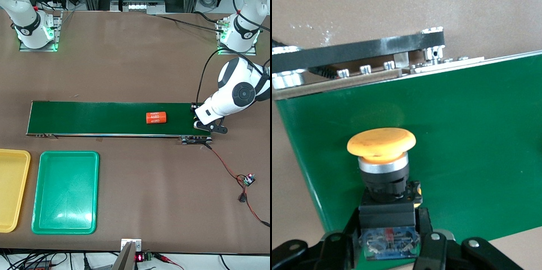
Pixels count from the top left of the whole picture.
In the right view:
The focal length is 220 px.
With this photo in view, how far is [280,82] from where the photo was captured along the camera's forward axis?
0.127m

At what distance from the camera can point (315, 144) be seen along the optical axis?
0.459ft

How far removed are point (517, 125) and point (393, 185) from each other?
0.337 feet

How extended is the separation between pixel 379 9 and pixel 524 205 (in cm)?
20.6

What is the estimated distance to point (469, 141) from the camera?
0.514ft

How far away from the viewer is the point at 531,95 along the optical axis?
0.154m

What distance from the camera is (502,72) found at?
0.473 feet

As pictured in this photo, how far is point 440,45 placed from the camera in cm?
16.1

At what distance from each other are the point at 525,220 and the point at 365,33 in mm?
213

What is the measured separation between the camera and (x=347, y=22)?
179mm

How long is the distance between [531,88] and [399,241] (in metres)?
0.134

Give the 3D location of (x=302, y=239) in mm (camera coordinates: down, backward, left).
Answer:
(116, -237, 116)

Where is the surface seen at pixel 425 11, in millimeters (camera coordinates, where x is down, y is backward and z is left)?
(-107, -187, -16)

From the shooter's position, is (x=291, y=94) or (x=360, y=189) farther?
(x=360, y=189)

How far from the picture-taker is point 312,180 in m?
0.149

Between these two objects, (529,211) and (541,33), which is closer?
(529,211)

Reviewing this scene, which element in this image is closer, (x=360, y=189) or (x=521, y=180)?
(x=360, y=189)

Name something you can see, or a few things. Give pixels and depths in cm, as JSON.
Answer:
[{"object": "yellow-capped button", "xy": [381, 143], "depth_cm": 11.5}]
